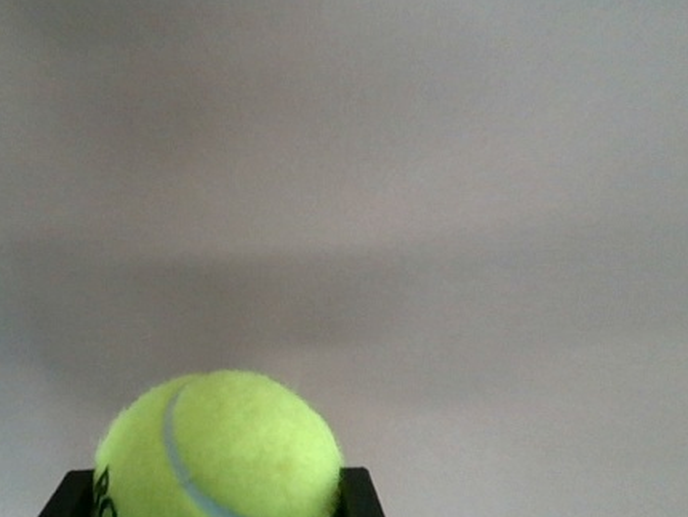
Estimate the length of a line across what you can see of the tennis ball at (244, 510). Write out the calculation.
Physical span ≈ 5.2 cm
Edges: (95, 510), (335, 510)
Span in pixels = 335 - 95 = 240 px
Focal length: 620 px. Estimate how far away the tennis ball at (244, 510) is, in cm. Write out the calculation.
Depth = focal length * physical span / span in pixels = 620 * 5.2 / 240 = 13.4 cm
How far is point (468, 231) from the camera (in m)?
0.21
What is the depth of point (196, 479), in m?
0.13
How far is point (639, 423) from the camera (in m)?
0.25
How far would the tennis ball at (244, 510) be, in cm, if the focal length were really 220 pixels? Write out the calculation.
Depth = focal length * physical span / span in pixels = 220 * 5.2 / 240 = 4.8 cm
